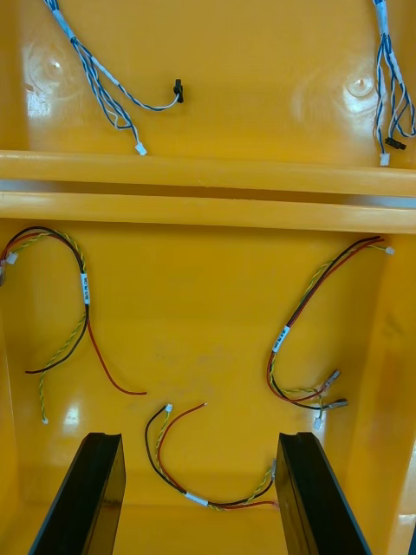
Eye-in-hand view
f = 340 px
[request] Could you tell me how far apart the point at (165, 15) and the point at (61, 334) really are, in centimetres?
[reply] 24.1 centimetres.
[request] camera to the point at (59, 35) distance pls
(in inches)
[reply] 8.8 inches.
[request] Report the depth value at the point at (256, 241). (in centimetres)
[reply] 26.0 centimetres.
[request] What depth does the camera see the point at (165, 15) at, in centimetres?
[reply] 22.0 centimetres.
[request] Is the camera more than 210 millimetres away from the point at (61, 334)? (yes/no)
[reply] Yes.
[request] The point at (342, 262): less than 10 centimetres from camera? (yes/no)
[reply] No.
